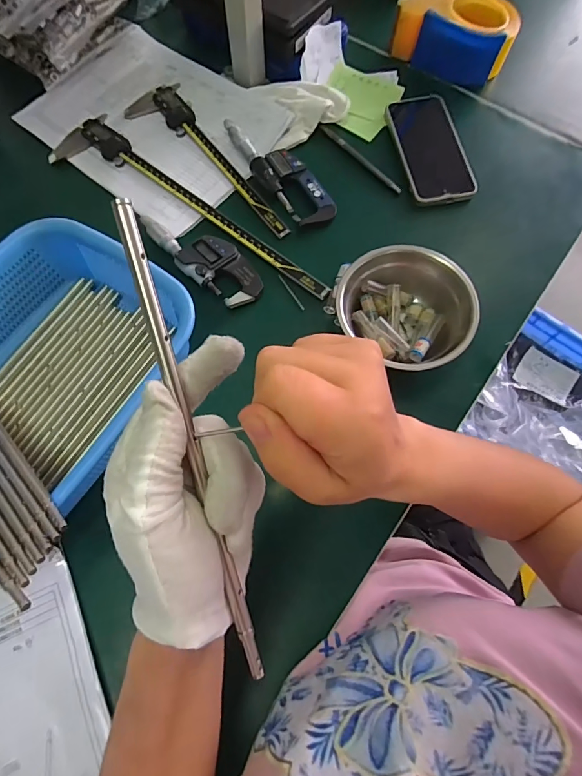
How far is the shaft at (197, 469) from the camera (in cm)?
18.6
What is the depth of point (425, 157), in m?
0.484
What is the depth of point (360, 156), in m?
0.493
